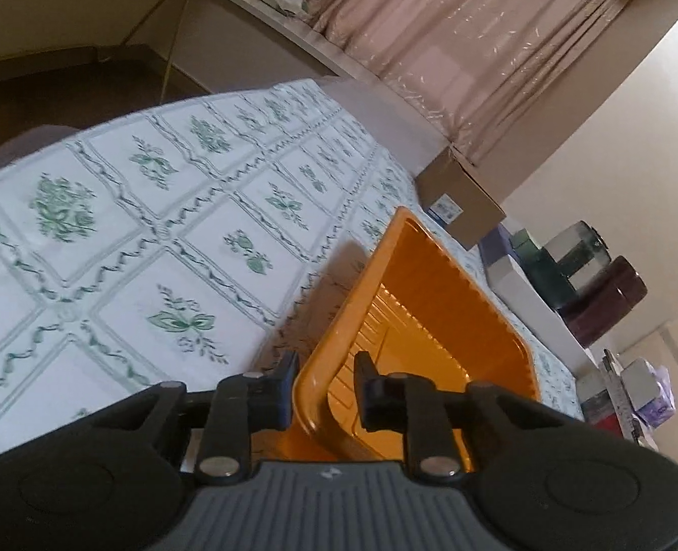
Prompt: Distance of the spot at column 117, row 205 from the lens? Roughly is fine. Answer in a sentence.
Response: In camera coordinates, the spot at column 117, row 205 has a depth of 0.19 m.

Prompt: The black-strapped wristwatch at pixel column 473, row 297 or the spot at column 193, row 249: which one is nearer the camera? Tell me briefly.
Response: There isn't a black-strapped wristwatch in this view.

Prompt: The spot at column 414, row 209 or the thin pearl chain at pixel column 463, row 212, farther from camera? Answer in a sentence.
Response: I don't see the thin pearl chain anywhere in the frame.

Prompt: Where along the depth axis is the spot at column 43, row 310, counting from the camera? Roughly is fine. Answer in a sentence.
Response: The picture puts the spot at column 43, row 310 at a depth of 0.13 m.

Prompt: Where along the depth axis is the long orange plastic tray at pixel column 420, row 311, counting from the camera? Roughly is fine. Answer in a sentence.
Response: By my estimate, the long orange plastic tray at pixel column 420, row 311 is 0.35 m from the camera.

